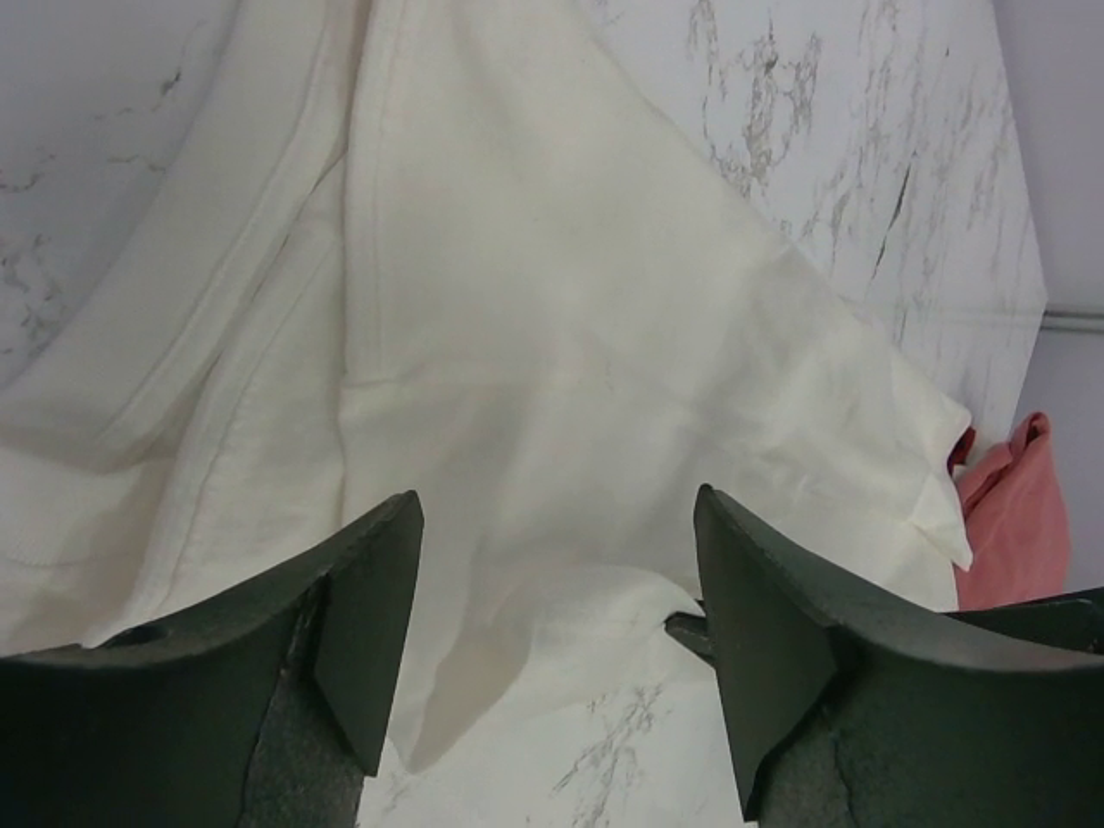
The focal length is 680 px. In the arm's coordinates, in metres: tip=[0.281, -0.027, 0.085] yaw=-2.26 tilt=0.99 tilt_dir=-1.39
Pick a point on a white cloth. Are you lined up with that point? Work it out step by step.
White cloth: at (542, 328)
Spot straight below the gripper: (391, 451)
Error right in the picture: about 0.061 m
Error up in the picture: about 0.032 m
Picture right, in the arm's axes = (cos(yaw), sin(yaw)) = (cos(-2.26), sin(-2.26)) = (-0.636, -0.772)
Picture up, in the arm's axes = (-sin(yaw), cos(yaw)) = (0.772, -0.636)
Move = error right * picture right + error up * picture up = 0.061 * (-0.636, -0.772) + 0.032 * (0.772, -0.636) = (-0.014, -0.067) m
New position = tip + move = (0.281, -0.027) + (-0.014, -0.067) = (0.267, -0.094) m
Distance to move = sqrt((-0.014)^2 + (-0.067)^2) = 0.068 m
Lined up (within 0.02 m)? 0.068 >= 0.02, so no
